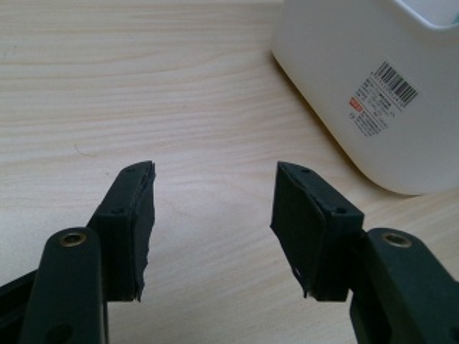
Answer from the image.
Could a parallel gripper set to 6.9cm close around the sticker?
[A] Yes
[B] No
A
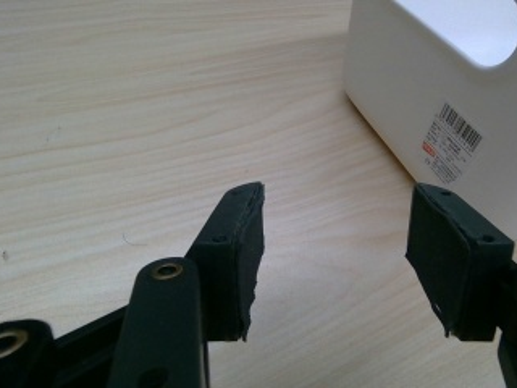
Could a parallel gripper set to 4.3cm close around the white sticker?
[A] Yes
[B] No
A
